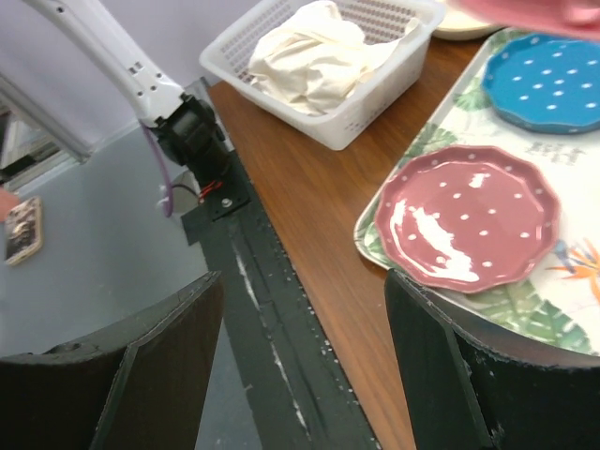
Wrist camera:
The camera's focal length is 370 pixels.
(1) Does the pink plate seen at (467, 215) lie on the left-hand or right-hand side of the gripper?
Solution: Right
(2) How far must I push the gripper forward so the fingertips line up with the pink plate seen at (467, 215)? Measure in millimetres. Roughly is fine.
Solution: 208 mm
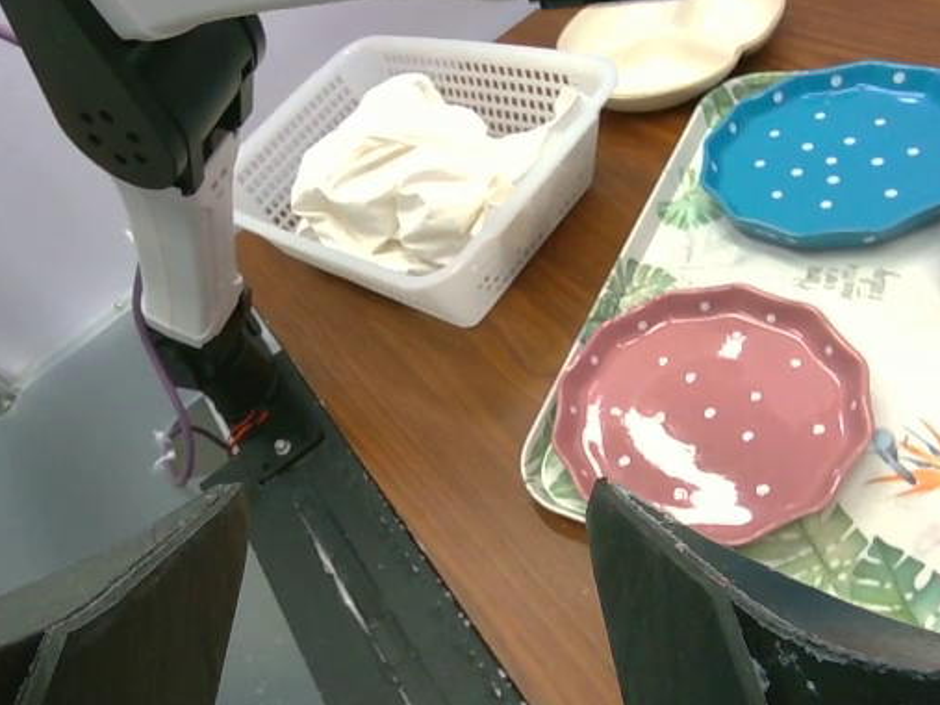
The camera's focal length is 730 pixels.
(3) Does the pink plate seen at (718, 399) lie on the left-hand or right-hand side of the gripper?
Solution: Right
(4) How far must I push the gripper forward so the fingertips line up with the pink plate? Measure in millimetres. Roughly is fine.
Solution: 232 mm
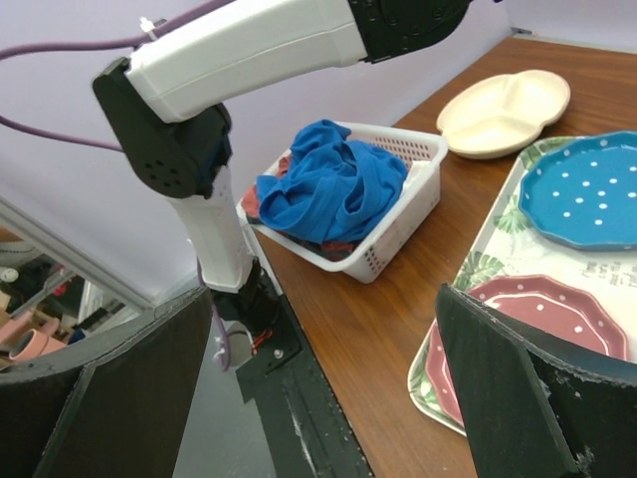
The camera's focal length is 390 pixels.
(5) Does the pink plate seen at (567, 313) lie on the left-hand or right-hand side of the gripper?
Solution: Right
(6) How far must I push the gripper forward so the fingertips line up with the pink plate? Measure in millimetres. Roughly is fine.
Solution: 132 mm
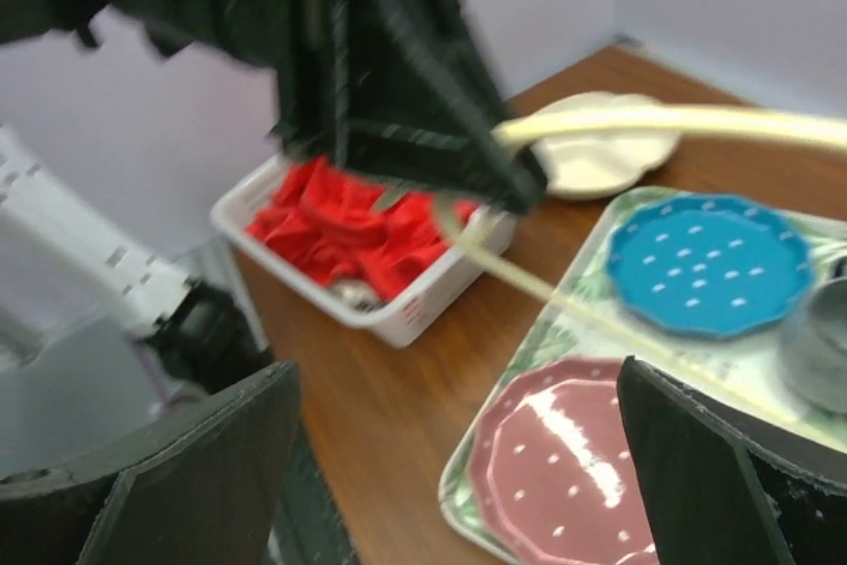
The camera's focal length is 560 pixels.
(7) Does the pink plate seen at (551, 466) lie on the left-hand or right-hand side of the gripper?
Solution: Right
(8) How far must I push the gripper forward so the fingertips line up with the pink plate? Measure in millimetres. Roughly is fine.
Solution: 114 mm
